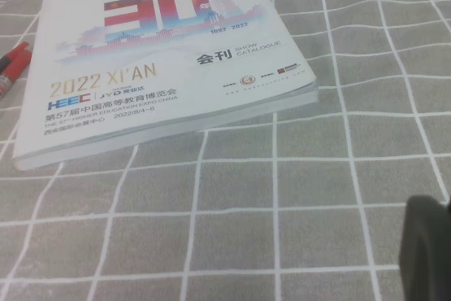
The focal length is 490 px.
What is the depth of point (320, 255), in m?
0.245
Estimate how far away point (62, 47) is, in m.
0.400
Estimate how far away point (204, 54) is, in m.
0.370
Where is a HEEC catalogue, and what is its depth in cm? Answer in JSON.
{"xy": [162, 57], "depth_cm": 37.3}
